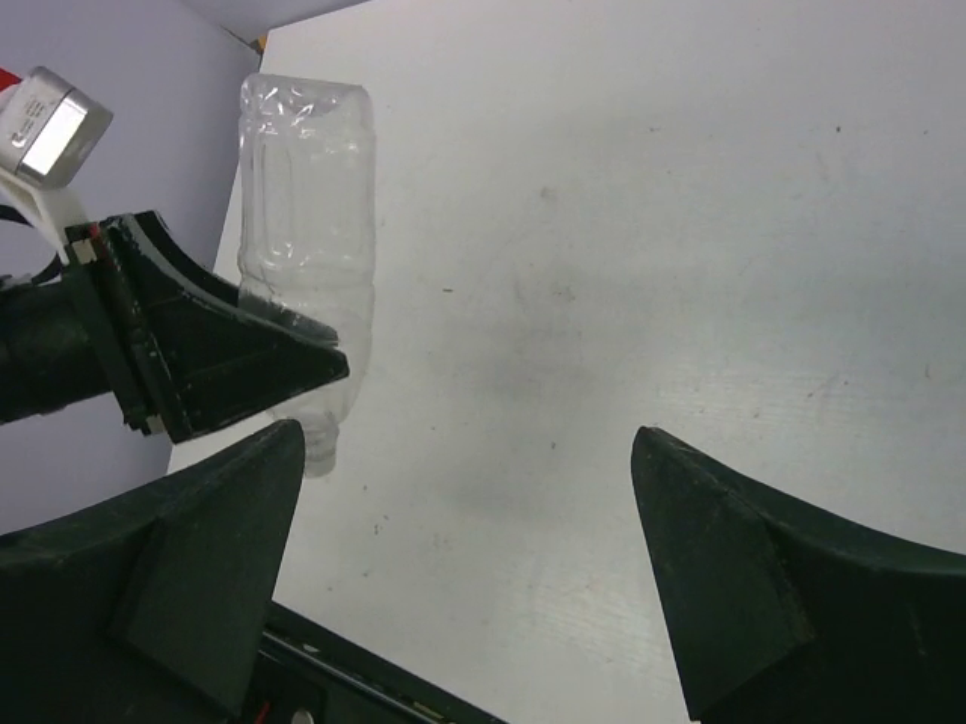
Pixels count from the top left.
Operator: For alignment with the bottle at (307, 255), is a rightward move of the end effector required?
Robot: No
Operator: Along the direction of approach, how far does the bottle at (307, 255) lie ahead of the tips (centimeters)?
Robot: 12.7 centimeters.
